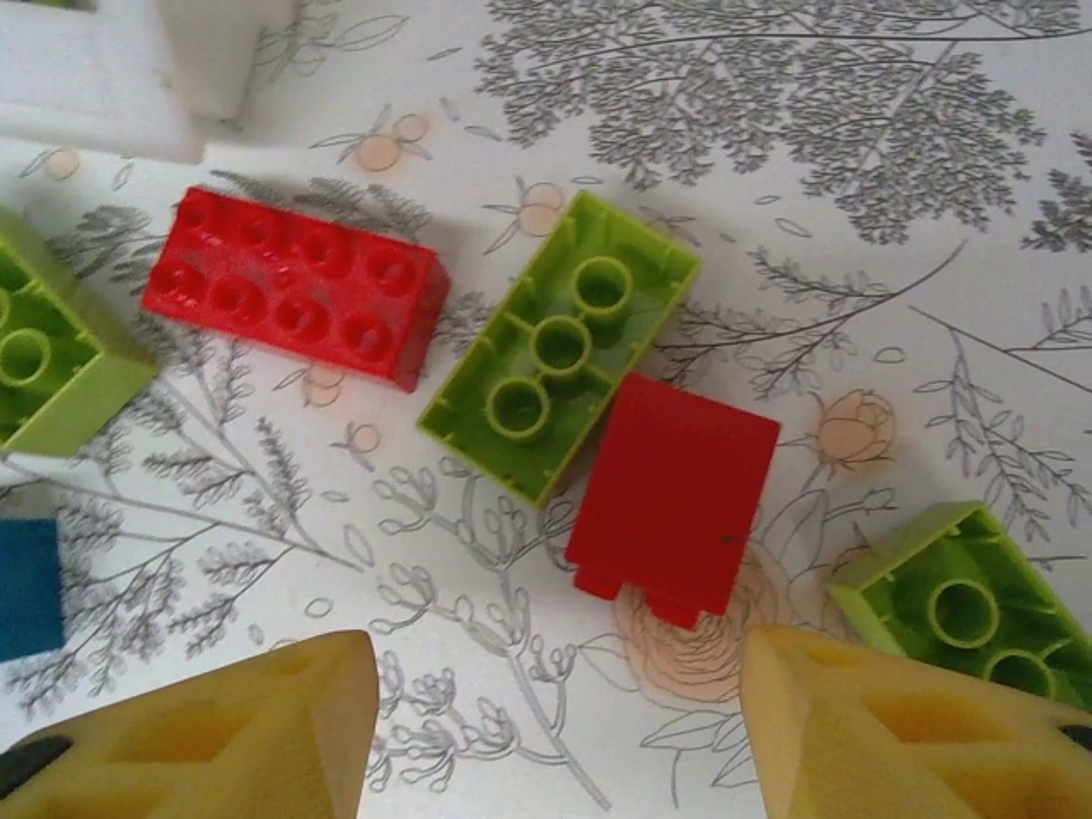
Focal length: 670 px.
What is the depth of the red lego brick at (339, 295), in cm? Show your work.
Physical size ≈ 6.4 cm
Endpoints: (168, 242), (433, 325)
Size in the image = √((433 - 168)² + (325 - 242)²) = 278 px
Distance from the camera = focal length · physical size / size in the image = 670 · 6.4 / 278 = 15.4 cm
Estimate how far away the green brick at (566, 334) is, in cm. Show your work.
Physical size ≈ 6.5 cm
Endpoints: (478, 467), (640, 224)
Size in the image = √((640 - 478)² + (467 - 224)²) = 292 px
Distance from the camera = focal length · physical size / size in the image = 670 · 6.5 / 292 = 14.9 cm
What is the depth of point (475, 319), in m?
0.17
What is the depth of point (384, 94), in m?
0.18
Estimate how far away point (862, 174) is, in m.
0.17
